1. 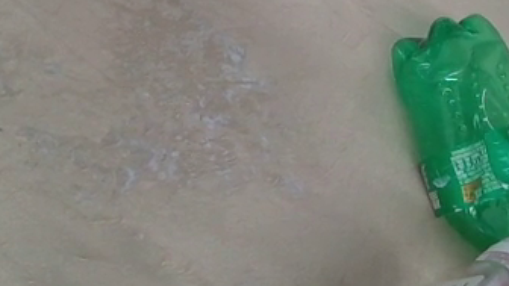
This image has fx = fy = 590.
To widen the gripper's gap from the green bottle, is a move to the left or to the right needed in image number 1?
left
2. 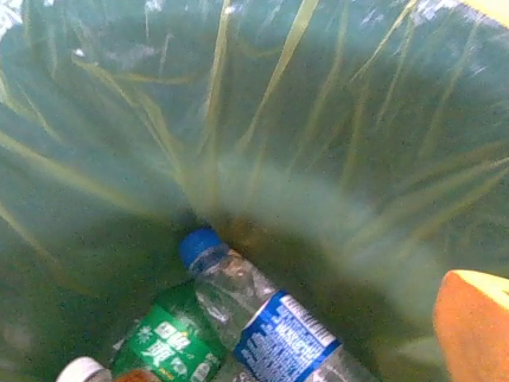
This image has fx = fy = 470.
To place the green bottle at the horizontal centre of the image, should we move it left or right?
right
